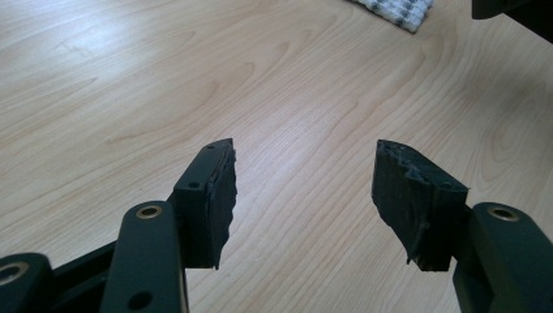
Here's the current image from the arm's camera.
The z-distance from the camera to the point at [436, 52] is 330 mm.
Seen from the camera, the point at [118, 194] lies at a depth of 184 mm.
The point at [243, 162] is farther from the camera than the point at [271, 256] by 29 mm.
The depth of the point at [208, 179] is 78 mm.
